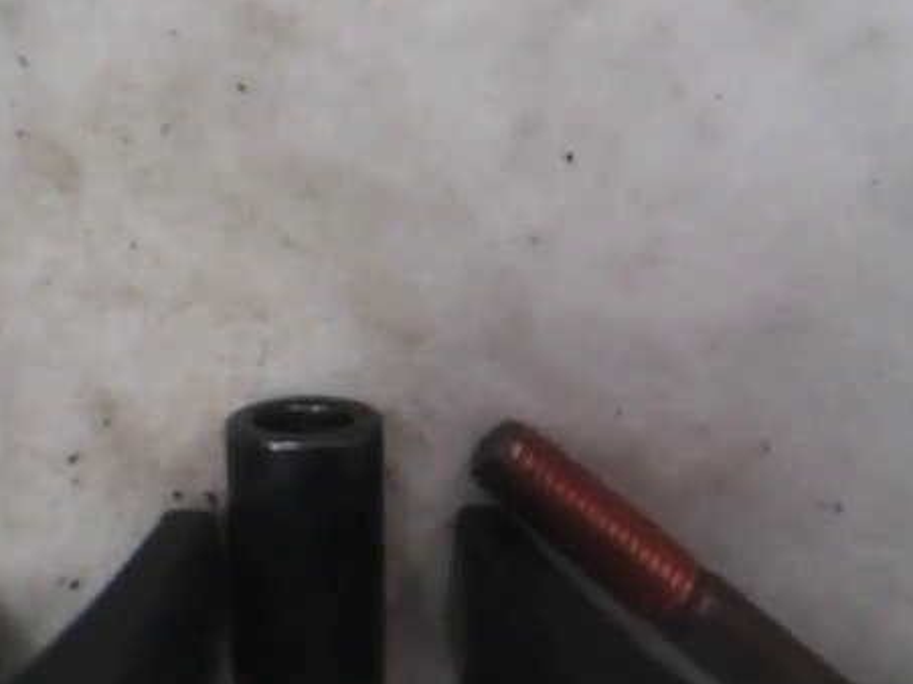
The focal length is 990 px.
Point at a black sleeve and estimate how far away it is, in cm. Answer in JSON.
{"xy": [302, 565], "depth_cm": 10.7}
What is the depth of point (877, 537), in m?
0.122
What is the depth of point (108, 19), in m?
0.112
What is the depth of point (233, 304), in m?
0.117
